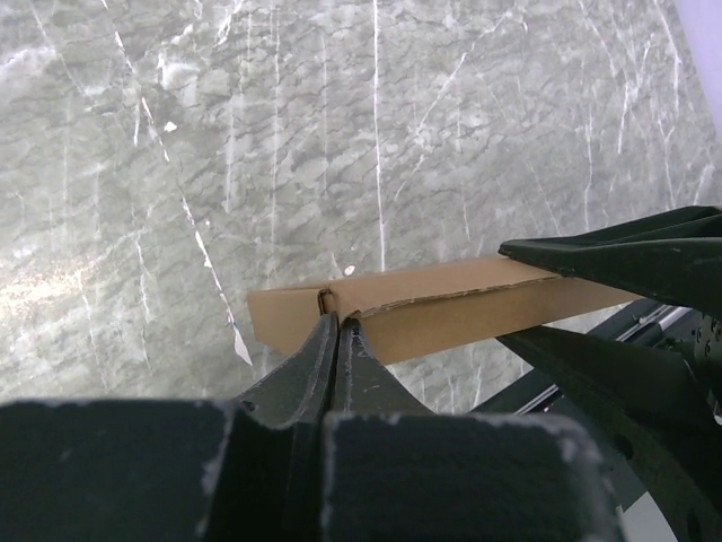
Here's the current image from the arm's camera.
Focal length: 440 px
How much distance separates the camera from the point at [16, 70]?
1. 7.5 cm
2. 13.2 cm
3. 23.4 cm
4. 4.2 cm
3.

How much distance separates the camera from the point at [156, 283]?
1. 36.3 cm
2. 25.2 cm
2.

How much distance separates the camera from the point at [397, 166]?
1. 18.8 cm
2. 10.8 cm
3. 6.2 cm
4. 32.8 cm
4.

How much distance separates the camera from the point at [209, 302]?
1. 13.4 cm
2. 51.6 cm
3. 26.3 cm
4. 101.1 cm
3.

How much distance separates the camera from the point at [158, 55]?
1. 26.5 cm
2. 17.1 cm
1.

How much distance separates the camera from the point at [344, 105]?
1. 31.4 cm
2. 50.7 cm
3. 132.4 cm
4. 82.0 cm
1.

